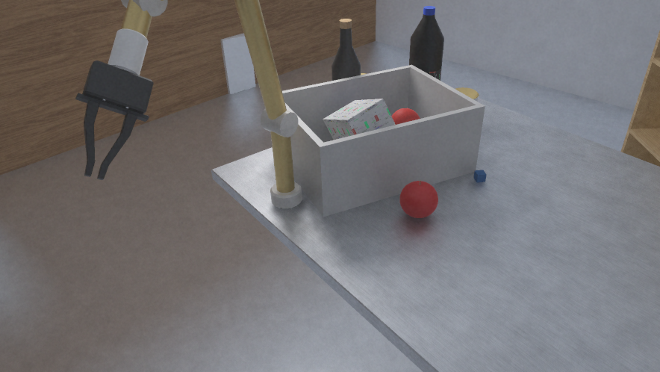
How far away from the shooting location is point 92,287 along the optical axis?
2.27m

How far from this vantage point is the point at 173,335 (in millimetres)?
2032

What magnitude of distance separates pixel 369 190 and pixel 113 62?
1.850 feet

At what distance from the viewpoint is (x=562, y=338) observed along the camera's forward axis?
804 mm

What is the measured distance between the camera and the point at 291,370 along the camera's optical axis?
1.87 m

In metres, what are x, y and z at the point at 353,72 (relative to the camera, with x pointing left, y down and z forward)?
(-0.060, -0.290, 1.303)

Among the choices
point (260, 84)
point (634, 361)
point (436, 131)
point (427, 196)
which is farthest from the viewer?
point (436, 131)

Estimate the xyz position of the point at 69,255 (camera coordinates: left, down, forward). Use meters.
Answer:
(1.257, 0.333, 2.465)

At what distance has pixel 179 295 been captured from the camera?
2214 mm

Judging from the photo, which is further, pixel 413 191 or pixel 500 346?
pixel 413 191

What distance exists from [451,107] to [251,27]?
553 mm

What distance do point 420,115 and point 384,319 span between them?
2.206 ft

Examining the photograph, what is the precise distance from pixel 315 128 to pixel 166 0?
55.5 centimetres

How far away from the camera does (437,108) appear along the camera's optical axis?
1.28m

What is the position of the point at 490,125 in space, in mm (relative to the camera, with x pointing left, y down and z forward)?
(-447, -170, 1425)

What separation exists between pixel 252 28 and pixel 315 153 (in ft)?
0.90

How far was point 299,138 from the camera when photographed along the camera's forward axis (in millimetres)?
1102

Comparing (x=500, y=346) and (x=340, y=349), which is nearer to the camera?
(x=500, y=346)

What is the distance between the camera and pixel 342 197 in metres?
1.09

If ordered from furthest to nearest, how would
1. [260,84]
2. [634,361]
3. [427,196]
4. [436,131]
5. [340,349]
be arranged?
1. [340,349]
2. [436,131]
3. [427,196]
4. [260,84]
5. [634,361]

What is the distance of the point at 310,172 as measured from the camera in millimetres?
1091

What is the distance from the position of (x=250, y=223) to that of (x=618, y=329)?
2.01 metres
